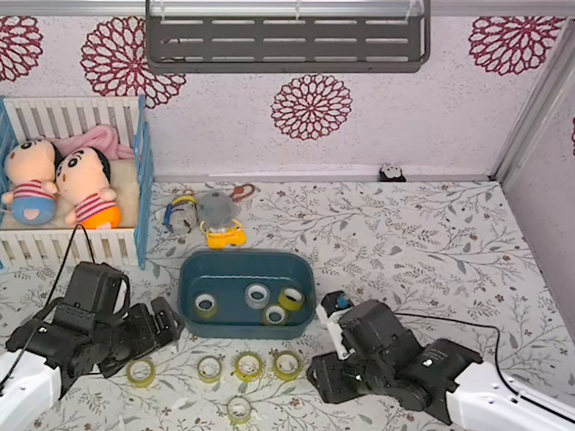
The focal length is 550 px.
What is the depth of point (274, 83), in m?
1.110
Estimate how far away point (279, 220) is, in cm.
117.4
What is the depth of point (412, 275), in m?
1.083
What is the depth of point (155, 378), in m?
0.943
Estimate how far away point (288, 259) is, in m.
1.028
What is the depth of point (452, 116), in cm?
116.9
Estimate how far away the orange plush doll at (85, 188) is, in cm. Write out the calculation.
True size ≈ 15.7 cm
Opposite edges: (75, 148), (95, 229)
Apparent size = √((95 - 75)² + (229 - 148)²) = 83 px
Depth = focal length × true size / apparent size = 550 × 15.7 / 83 = 104.0 cm
